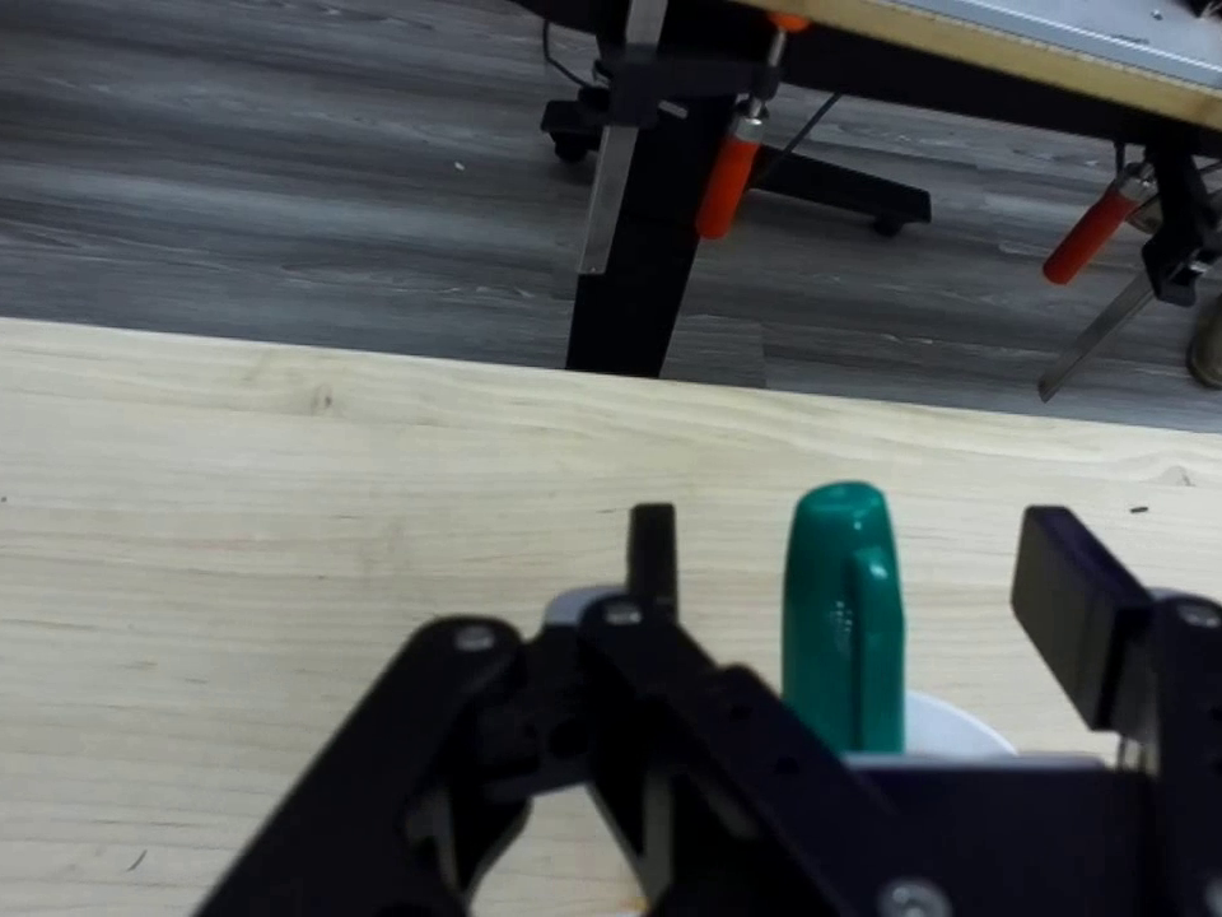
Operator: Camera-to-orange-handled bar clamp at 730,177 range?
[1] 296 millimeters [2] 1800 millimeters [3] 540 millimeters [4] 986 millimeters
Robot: 3
